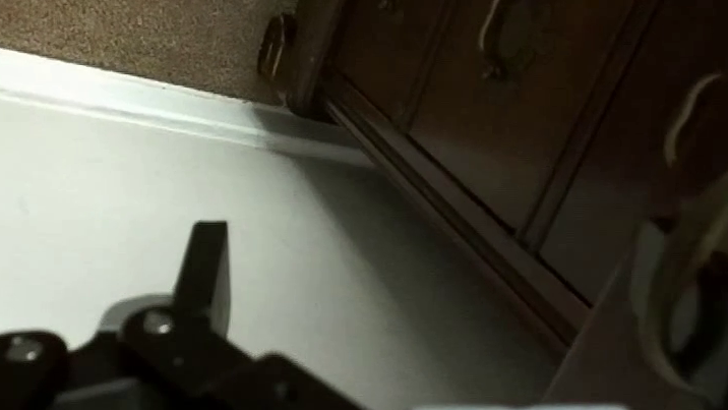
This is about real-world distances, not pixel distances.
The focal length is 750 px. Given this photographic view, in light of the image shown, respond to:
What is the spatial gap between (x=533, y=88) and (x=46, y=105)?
1.479 ft

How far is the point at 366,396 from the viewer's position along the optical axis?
47.2 cm

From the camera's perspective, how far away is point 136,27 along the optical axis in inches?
29.26

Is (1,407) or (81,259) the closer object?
(1,407)

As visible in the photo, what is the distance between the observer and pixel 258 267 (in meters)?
0.56

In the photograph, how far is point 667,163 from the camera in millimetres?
374

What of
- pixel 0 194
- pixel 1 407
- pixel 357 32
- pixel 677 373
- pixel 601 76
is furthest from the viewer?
pixel 357 32

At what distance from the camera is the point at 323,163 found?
0.80 meters

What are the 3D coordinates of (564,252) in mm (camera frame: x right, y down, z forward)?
(109, 25, 425)

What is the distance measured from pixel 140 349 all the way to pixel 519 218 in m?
0.38

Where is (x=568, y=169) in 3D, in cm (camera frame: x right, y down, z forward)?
(11.3, -2.1, 42.9)

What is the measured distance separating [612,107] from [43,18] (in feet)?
1.81

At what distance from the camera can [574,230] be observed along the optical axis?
421 millimetres

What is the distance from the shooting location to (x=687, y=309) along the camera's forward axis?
146mm

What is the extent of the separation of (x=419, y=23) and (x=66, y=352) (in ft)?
1.69

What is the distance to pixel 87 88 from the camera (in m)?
0.72

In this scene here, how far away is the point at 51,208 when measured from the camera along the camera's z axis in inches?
20.55

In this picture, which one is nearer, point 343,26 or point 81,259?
point 81,259

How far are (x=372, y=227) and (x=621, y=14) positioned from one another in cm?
34.0

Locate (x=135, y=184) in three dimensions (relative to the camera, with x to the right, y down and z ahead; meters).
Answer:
(-0.188, -0.017, 0.601)

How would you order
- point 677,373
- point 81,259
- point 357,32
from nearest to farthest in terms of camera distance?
point 677,373 → point 81,259 → point 357,32

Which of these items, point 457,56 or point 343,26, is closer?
point 457,56

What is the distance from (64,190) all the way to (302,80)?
26.6cm
